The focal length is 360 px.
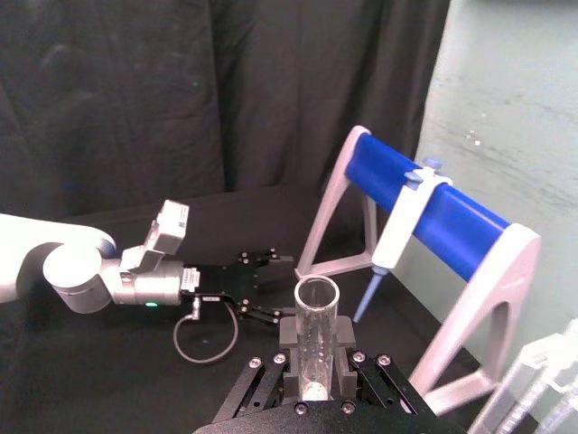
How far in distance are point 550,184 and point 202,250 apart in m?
0.66

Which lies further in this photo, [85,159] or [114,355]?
[85,159]

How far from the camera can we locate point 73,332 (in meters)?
0.51

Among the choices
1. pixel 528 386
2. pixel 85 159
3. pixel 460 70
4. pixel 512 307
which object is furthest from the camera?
pixel 460 70

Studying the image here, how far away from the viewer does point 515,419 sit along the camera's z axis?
0.35 meters

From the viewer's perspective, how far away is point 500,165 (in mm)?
727

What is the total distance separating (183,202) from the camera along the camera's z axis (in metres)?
0.84

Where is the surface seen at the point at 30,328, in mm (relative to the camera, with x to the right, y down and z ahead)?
(-377, 162, 515)

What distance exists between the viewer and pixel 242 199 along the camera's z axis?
2.851 feet

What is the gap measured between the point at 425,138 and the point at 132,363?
79.3cm

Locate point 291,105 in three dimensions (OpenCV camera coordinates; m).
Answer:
(0.007, -0.258, 0.817)

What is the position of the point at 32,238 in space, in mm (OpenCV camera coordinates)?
(-306, 25, 423)

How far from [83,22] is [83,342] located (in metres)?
0.52

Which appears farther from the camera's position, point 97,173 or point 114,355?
point 97,173

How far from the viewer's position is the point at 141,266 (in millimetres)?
393

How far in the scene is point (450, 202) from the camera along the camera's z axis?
37.5 centimetres

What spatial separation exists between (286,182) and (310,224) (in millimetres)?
190

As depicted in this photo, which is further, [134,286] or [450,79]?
[450,79]

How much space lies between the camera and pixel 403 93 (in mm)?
824

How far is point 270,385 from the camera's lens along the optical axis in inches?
4.88

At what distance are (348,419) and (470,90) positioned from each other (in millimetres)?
837

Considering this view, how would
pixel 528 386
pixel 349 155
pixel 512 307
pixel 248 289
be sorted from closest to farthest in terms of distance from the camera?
pixel 528 386
pixel 512 307
pixel 248 289
pixel 349 155

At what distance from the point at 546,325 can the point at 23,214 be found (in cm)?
109.8
